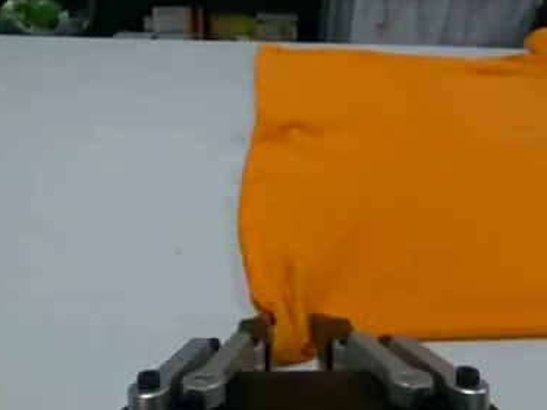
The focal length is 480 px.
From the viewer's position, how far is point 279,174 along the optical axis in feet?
1.11

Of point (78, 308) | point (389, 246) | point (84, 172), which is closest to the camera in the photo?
point (78, 308)

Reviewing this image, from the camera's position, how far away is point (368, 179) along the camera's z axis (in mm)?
341

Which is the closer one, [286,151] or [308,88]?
[286,151]

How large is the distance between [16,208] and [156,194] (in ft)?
0.29

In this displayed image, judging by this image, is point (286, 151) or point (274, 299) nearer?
point (274, 299)

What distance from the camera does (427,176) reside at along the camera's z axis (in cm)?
34.9

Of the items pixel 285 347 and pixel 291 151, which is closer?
pixel 285 347

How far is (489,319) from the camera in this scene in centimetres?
23.7

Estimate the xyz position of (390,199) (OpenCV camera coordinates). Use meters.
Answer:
(0.078, -0.003, 0.321)

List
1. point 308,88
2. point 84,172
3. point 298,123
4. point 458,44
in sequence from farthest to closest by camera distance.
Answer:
1. point 458,44
2. point 308,88
3. point 298,123
4. point 84,172

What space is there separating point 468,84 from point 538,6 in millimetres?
1626

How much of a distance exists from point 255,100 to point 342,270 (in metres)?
0.24

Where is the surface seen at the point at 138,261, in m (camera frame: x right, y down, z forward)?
(-0.077, 0.032, 0.272)

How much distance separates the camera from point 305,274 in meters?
0.26

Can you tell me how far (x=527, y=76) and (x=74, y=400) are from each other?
0.54 m

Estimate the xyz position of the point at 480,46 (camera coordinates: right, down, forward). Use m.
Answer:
(0.823, -0.633, 1.924)

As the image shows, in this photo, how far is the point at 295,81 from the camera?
0.49m

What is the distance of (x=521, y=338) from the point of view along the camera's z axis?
0.23 metres

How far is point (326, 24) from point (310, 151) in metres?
1.48

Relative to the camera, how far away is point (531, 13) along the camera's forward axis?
185.9cm

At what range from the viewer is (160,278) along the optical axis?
0.853 feet

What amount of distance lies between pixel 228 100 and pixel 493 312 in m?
0.31
